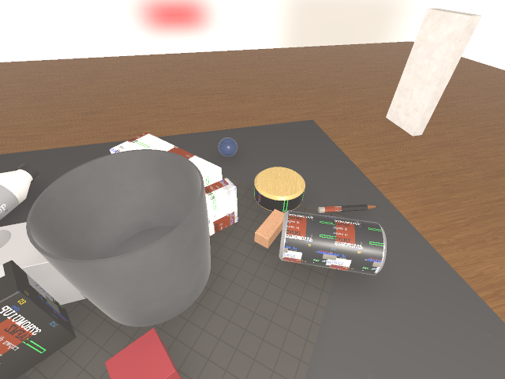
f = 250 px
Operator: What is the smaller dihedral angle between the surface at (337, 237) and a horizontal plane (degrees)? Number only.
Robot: 28
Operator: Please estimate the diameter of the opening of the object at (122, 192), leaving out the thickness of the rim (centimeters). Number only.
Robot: 14.9
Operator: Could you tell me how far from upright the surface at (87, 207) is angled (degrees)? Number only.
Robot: 2
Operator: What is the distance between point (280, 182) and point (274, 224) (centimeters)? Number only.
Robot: 8.1
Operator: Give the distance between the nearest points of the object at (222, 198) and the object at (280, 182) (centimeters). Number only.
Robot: 4.8
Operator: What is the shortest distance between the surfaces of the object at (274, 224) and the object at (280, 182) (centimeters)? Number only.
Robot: 1.0
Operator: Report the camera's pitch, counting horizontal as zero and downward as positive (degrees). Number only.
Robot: 41
